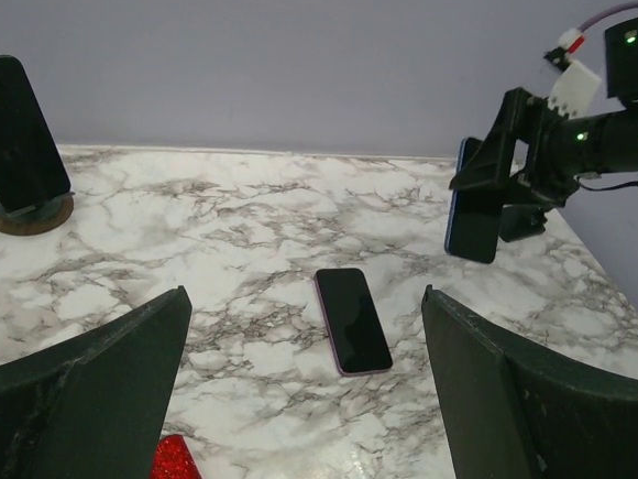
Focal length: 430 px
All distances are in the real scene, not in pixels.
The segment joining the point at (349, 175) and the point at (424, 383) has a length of 36.7 cm.
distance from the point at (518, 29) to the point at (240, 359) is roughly 65.2 cm
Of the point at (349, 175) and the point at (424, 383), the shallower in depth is the point at (424, 383).
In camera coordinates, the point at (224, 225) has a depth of 58.8 cm.
